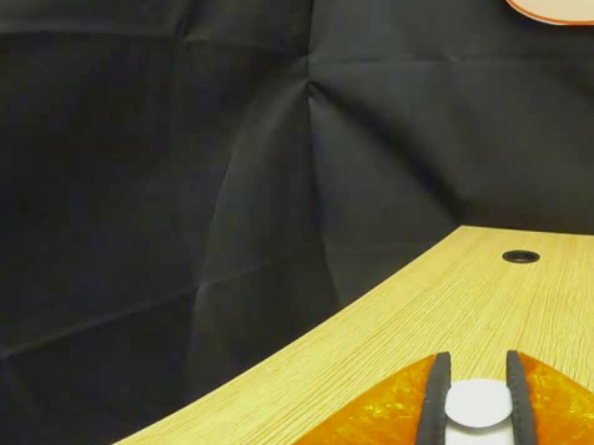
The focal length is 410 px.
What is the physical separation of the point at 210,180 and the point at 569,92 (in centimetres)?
56.4

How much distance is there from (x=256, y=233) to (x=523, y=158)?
0.459 metres

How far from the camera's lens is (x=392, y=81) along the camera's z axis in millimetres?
641

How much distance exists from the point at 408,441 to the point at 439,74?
0.645 metres

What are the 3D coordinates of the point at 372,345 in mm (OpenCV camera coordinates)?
(59, 125, 339)

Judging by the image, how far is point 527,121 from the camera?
53.8 centimetres

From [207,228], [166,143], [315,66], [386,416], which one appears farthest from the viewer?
[315,66]

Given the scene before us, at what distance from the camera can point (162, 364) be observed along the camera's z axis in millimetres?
509

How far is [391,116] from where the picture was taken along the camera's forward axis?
664mm

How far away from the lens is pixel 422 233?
0.723 m

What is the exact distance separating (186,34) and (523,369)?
54.6cm

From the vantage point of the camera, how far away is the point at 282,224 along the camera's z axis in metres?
0.695

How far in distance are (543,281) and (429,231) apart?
314mm

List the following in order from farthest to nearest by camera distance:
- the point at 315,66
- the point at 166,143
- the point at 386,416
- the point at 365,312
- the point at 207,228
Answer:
the point at 315,66 > the point at 207,228 > the point at 166,143 > the point at 365,312 > the point at 386,416

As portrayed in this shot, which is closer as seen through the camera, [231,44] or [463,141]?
[231,44]

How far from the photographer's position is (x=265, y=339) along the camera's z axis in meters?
0.665

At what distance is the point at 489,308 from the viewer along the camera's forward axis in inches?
14.77

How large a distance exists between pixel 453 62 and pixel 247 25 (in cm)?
34.6

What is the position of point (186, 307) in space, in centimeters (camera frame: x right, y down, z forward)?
(-16.5, 13.1, 54.4)

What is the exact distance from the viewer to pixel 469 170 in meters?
0.624

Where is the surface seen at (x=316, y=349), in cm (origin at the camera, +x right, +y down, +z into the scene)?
(0.9, 12.6, 34.1)

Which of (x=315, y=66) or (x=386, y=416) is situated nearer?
(x=386, y=416)

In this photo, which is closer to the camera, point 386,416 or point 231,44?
point 386,416
